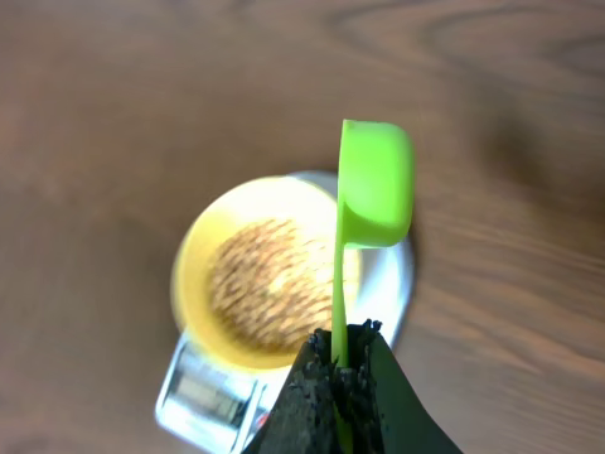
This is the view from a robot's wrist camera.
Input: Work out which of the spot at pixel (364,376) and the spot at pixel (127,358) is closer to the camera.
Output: Closer: the spot at pixel (364,376)
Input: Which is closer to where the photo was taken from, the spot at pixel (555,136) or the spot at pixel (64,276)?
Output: The closer one is the spot at pixel (555,136).
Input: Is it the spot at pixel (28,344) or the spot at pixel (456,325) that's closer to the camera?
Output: Pretty sure it's the spot at pixel (456,325).
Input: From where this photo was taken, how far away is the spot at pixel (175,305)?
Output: The depth is 0.358 m.
